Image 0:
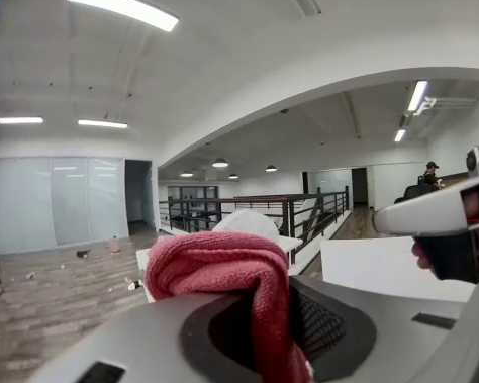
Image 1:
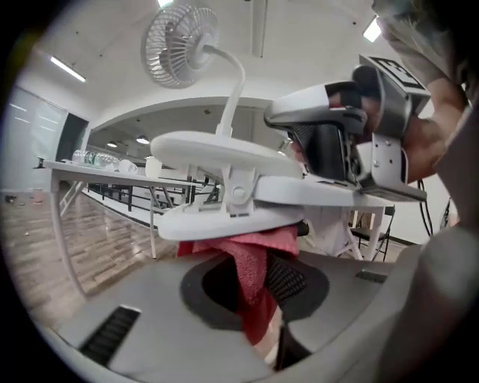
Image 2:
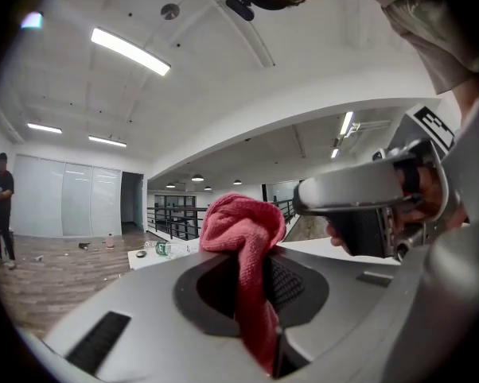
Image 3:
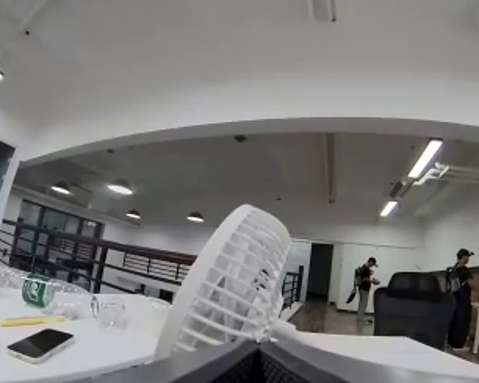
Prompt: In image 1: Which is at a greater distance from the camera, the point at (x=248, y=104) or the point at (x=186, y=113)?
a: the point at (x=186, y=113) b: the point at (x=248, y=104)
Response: a

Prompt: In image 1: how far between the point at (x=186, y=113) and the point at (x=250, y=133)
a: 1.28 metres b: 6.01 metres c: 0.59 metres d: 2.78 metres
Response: d

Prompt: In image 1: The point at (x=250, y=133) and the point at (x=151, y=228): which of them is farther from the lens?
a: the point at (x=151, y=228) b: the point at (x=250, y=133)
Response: b

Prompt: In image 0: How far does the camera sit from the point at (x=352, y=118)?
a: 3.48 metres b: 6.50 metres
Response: a

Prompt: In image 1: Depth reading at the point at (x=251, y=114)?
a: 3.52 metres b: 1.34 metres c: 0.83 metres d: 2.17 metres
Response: a

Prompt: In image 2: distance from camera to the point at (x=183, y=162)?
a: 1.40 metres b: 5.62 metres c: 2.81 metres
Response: c

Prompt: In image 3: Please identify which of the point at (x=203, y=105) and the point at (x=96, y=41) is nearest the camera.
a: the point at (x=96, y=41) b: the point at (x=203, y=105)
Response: b

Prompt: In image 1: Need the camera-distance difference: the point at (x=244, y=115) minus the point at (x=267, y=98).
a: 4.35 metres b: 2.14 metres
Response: b

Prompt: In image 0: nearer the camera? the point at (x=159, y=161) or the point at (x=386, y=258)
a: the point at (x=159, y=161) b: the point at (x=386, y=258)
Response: b

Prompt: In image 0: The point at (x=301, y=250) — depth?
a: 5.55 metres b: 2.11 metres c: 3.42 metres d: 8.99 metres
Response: b

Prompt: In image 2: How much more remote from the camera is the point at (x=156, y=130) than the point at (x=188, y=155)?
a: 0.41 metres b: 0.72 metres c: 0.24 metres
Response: b

